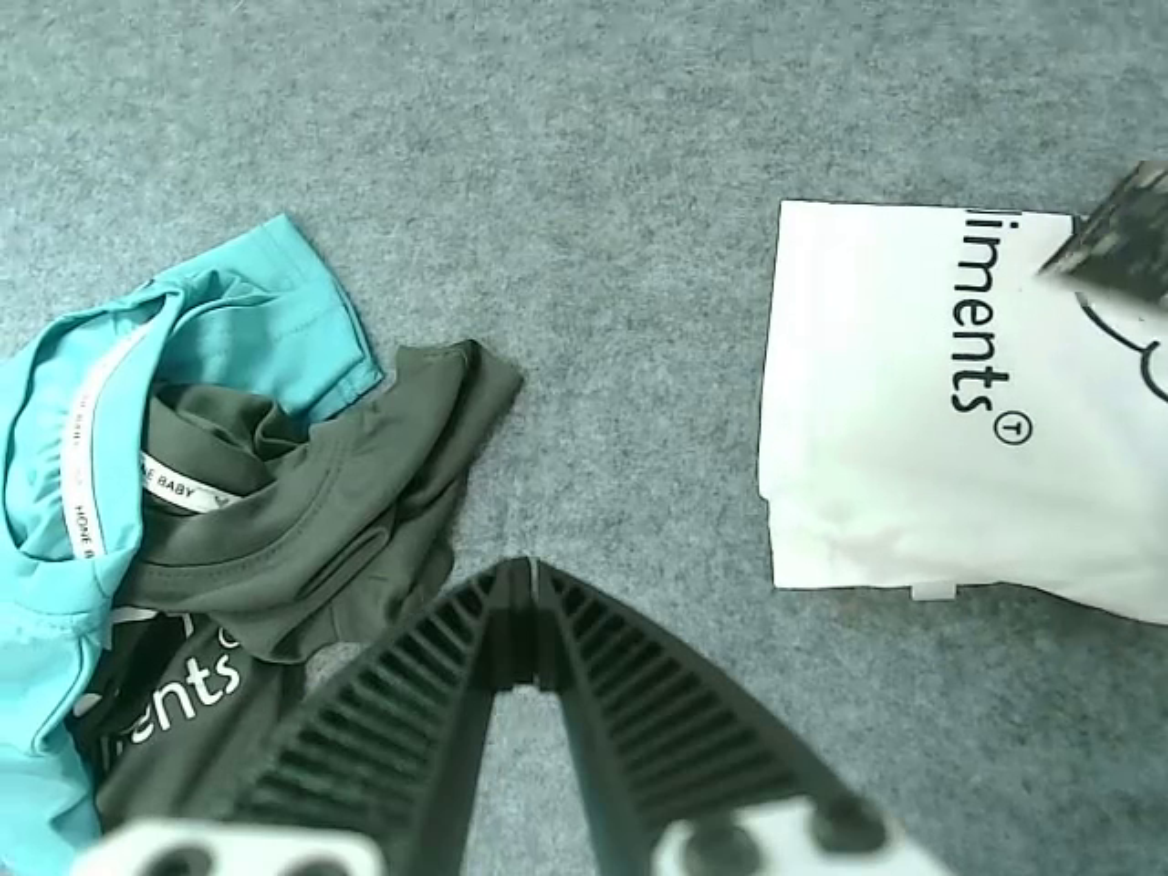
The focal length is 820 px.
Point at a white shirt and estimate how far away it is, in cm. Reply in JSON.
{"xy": [949, 493], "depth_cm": 28.3}
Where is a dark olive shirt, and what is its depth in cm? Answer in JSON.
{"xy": [345, 493], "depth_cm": 29.8}
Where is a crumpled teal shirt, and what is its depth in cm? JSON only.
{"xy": [112, 402], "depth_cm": 28.9}
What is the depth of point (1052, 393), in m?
0.28
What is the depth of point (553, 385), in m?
0.32
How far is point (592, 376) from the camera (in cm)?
32.2
